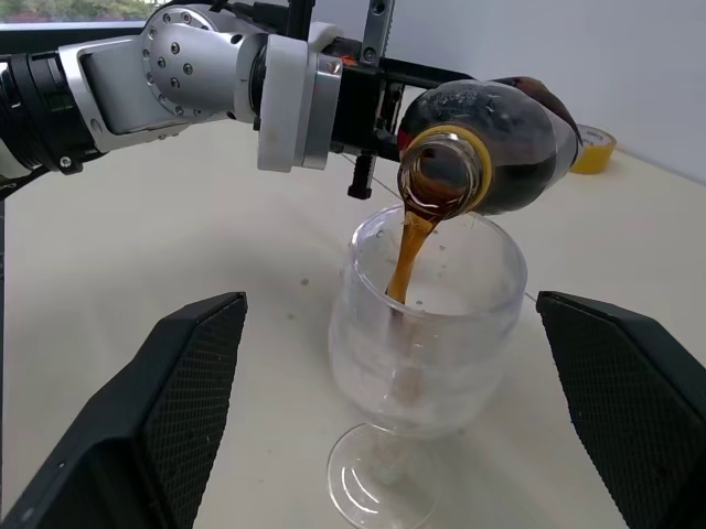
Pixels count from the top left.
Query: Find the distance between pixel (270, 277) and the camera. Measure in cm. Answer in JSON.
Result: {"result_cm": 38}
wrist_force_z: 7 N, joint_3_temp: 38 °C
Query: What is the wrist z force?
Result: The wrist z force reads 7 N.
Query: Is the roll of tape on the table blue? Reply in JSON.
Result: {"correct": false, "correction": "The roll of tape is yellow, not blue."}
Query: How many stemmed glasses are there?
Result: There is one stemmed glass.
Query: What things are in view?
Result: In view are a robot arm, a bottle, a stemmed glass, a roll of tape, a pale table and two black gripper fingers.
